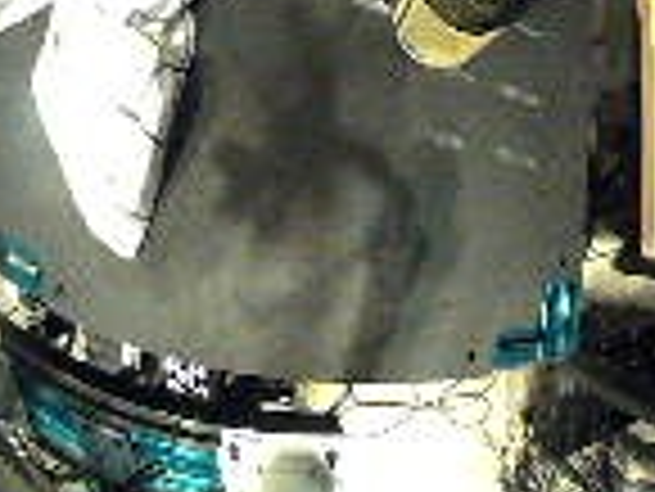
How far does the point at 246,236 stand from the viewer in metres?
0.28

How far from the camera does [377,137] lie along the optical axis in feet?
0.88

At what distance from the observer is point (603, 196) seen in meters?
0.91

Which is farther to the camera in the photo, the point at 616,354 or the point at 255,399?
the point at 616,354

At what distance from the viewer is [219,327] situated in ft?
0.95

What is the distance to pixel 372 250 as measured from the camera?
280 millimetres

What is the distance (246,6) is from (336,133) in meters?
0.13

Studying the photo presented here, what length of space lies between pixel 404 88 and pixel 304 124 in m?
0.09

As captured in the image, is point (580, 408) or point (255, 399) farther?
point (580, 408)

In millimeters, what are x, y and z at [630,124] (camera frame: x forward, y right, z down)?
(736, 950, -360)

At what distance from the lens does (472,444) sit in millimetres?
1232

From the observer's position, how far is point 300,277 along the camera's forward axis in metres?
0.28

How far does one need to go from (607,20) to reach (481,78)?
892 millimetres

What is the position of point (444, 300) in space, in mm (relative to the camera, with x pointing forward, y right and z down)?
(287, 96, 49)

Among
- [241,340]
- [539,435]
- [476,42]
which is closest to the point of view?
[476,42]

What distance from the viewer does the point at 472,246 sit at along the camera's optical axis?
0.921ft

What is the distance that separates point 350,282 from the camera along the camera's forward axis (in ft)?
0.93

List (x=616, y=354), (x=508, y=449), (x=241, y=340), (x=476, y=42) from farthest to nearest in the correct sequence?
(x=508, y=449) → (x=616, y=354) → (x=241, y=340) → (x=476, y=42)

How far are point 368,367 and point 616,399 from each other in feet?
2.67

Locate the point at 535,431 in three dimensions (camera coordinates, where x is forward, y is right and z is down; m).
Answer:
(1.130, 0.692, 0.782)

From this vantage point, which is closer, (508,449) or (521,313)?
(521,313)

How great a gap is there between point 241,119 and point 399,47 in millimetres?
142

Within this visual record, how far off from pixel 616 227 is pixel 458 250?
0.99 meters
